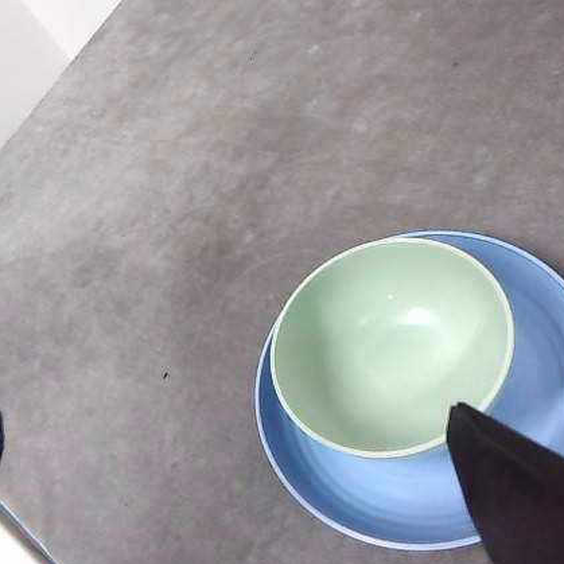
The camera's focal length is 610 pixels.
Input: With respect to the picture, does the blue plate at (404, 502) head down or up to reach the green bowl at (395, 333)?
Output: up
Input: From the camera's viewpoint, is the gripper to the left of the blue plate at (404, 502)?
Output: yep
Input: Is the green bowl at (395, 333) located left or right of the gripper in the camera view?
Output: right
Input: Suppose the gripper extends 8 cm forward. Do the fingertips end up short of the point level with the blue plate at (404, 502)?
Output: yep
